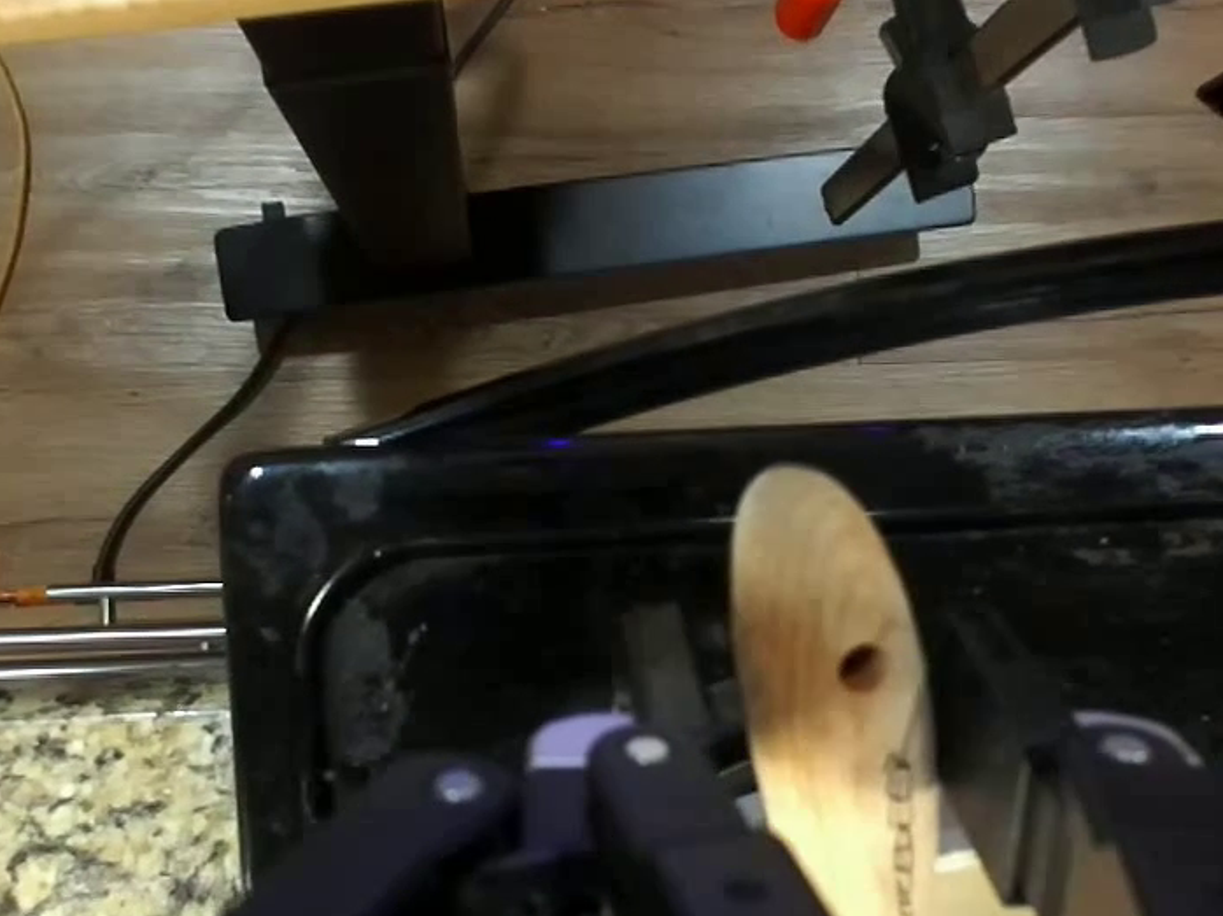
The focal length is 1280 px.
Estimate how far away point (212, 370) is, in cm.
117.4
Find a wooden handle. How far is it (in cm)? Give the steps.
Pixel: (829, 655)
Opposite edges: (756, 771), (929, 704)
Apparent size = sqrt((929 - 756)^2 + (771 - 704)^2) = 186 px
Real size ≈ 2.3 cm
Depth = focal length * real size / apparent size = 1280 * 2.3 / 186 = 15.8 cm
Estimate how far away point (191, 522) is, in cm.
118.1
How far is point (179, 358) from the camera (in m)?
1.171
